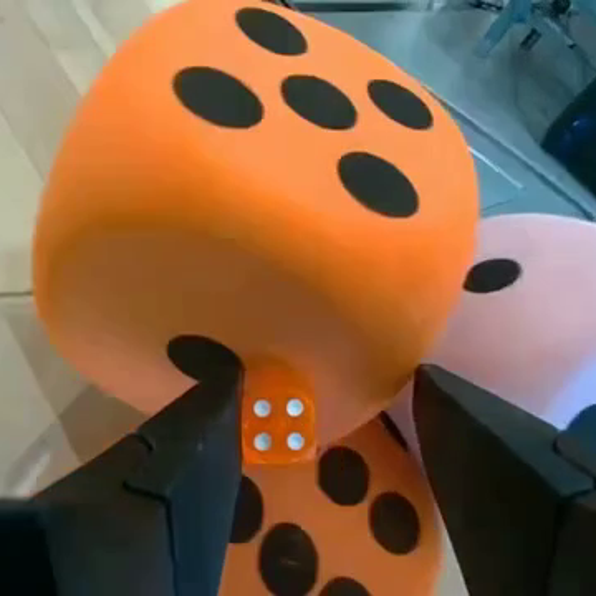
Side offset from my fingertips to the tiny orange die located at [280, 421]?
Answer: Left: 1.1 centimetres.
